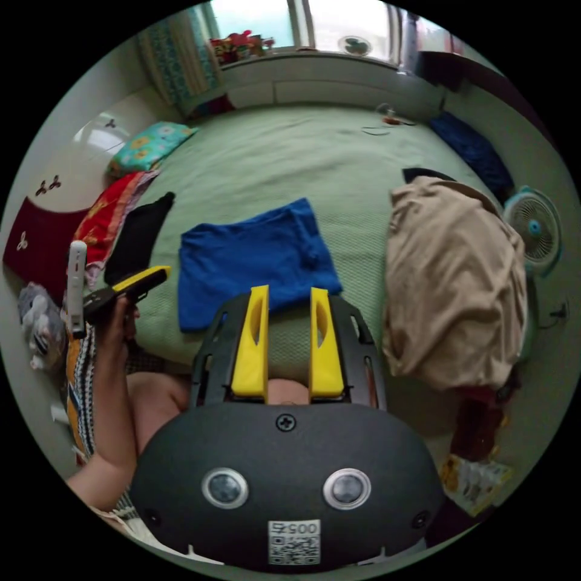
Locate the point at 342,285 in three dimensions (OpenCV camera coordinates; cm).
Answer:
(11.0, -2.1, 36.0)

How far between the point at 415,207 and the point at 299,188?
0.346 m

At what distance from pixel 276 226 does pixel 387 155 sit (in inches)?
24.65

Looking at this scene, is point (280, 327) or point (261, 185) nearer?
point (280, 327)

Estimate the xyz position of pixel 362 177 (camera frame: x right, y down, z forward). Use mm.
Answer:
(238, -401, 464)

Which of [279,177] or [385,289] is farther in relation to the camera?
[279,177]

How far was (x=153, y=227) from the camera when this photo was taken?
0.479 meters

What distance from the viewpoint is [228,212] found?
0.463m

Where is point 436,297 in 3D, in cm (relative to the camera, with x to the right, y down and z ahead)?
(21.5, 0.3, 20.0)

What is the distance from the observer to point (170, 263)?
0.440 meters

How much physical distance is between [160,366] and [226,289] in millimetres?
1050

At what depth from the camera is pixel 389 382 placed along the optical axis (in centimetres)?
29.9

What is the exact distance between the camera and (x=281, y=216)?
41.2 cm

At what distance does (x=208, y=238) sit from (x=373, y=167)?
0.629 metres

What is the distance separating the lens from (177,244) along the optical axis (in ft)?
1.485

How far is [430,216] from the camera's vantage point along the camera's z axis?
0.750 feet

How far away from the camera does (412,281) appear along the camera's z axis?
243mm

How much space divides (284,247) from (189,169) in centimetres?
75.1

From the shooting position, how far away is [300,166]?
50.6cm

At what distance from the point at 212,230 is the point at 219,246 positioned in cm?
6.3

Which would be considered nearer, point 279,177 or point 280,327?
point 280,327
